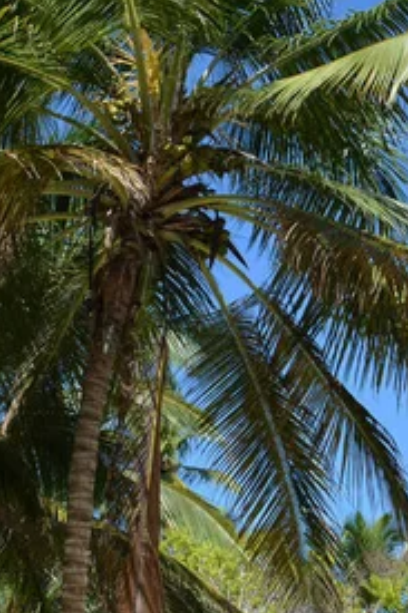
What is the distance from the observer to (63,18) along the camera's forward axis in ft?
30.8

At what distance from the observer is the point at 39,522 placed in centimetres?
1342

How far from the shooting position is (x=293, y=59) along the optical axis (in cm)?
982

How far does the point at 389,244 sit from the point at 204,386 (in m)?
2.55

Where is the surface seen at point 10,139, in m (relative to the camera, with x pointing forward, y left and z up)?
(9.81, 1.35, 1.16)

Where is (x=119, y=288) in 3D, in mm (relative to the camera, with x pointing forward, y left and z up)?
(9937, 597, 125)

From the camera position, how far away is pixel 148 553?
385 inches

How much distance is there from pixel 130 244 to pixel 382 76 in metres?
2.19

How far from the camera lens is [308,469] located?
10577mm

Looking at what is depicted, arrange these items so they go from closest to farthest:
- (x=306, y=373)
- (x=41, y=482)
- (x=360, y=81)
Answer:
1. (x=360, y=81)
2. (x=306, y=373)
3. (x=41, y=482)

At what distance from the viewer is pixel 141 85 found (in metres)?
9.39

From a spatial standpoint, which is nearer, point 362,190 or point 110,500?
point 362,190

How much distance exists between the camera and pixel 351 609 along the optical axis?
88.1ft

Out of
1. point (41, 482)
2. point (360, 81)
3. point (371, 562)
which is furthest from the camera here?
point (371, 562)

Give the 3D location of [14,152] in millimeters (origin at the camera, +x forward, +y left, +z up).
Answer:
(8810, 1181, 958)

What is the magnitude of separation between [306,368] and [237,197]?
1.52 meters

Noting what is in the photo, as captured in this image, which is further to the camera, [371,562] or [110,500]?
[371,562]

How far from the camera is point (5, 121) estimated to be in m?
9.14

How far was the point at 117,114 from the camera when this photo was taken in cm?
999

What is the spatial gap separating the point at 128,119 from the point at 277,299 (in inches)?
67.4

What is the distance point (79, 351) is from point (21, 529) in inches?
87.9

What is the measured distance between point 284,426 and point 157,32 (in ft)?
10.1

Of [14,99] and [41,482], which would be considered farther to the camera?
[41,482]
